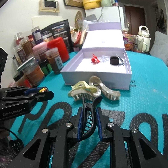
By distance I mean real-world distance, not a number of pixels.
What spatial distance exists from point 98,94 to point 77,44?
42.3 cm

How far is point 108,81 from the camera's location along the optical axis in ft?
0.714

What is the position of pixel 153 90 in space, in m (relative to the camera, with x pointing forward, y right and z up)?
(0.180, 0.221, -0.017)

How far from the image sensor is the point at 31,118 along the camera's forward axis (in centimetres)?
20.0

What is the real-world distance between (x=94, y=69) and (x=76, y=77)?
108 millimetres

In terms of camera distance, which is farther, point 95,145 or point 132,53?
point 132,53

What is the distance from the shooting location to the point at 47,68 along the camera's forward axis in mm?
384

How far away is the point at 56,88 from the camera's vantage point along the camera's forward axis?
0.942 ft

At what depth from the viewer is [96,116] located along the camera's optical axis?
0.097 m

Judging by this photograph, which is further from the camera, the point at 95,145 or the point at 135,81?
the point at 135,81

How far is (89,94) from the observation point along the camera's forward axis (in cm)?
18.9

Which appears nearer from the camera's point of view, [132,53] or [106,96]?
[106,96]

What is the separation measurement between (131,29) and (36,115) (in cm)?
408.8

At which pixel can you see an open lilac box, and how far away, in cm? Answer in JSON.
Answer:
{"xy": [115, 78], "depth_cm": 20.3}

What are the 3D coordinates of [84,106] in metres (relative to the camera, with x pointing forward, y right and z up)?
(0.116, 0.000, -0.033)

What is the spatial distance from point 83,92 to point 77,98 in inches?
1.08

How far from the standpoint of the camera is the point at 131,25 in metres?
2.339

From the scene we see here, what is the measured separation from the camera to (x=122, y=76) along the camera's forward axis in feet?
0.623
